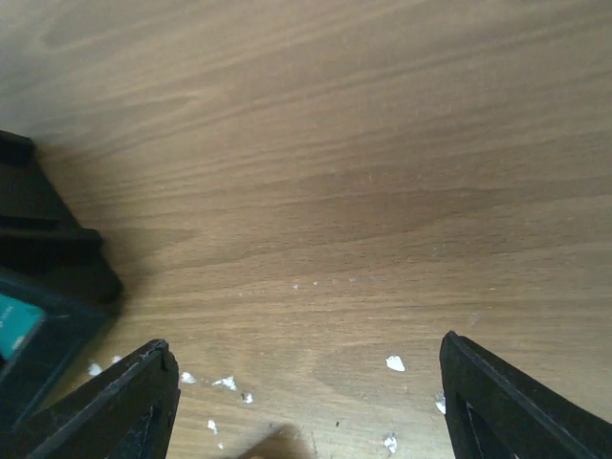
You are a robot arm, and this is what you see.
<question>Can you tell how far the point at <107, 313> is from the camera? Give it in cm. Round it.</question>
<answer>Depth: 18 centimeters.</answer>
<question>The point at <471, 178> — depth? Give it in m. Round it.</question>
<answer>Somewhere near 0.14 meters.</answer>
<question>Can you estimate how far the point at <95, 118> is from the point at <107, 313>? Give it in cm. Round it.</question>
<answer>The distance is about 12 centimeters.</answer>
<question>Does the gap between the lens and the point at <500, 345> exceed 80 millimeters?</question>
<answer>yes</answer>
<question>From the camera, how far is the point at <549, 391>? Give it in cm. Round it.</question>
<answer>I'd say 6 centimeters.</answer>
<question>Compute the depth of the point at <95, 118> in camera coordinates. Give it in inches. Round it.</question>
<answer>About 9 inches.</answer>
